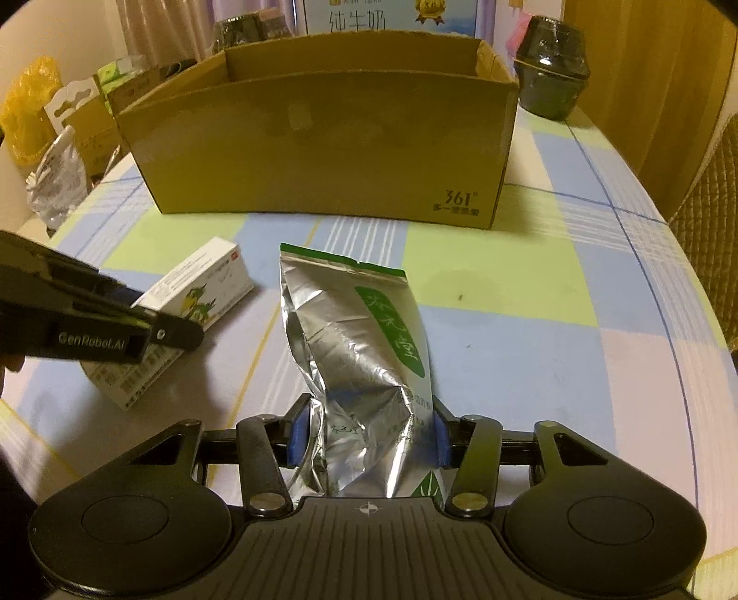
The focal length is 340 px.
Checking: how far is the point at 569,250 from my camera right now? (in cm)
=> Approximately 25.6 cm.
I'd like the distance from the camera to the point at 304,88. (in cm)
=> Somewhere near 19.3 cm.
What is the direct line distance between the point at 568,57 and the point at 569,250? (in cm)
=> Best guess: 36.2 cm.
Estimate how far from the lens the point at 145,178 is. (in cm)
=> 27.7 cm.
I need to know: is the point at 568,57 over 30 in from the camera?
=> no
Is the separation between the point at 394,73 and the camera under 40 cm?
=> yes
